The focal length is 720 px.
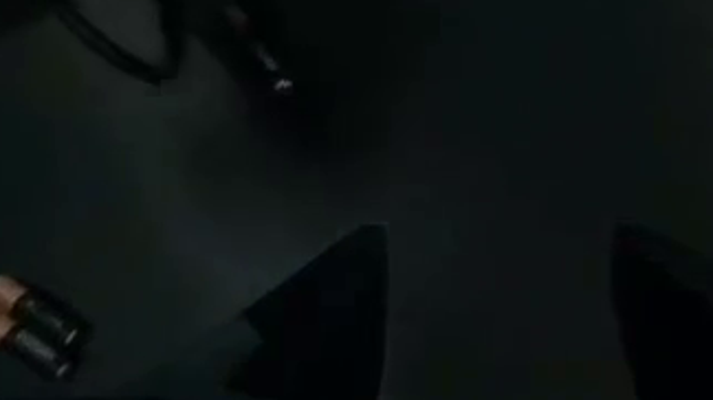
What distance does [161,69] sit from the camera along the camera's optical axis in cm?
39.4

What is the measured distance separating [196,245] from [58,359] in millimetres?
83

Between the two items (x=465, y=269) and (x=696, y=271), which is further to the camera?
(x=465, y=269)

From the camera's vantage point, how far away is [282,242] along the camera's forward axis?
1.213ft

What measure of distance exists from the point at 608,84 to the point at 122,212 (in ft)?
0.863

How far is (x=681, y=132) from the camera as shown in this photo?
35.9cm

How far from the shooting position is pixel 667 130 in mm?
360

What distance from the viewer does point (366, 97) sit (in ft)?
1.246

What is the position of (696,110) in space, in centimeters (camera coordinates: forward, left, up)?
(36.1, -18.1, 4.7)

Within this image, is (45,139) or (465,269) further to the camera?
(45,139)

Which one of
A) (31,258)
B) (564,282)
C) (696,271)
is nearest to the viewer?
(696,271)

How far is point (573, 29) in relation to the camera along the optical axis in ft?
1.233

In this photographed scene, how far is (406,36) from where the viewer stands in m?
0.384

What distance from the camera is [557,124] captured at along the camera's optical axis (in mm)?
367

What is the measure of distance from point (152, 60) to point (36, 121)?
0.068 meters

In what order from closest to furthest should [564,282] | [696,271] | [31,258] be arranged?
1. [696,271]
2. [564,282]
3. [31,258]

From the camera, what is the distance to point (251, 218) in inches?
14.71

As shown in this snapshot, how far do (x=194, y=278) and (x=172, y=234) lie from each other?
1.00 inches

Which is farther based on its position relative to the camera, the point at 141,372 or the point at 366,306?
the point at 141,372

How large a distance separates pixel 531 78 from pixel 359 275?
1.010 feet

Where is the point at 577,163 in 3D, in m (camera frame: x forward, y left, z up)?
(0.362, -0.115, 0.019)

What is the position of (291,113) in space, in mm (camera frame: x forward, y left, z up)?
(382, 33, 47)

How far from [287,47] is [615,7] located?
18.3cm
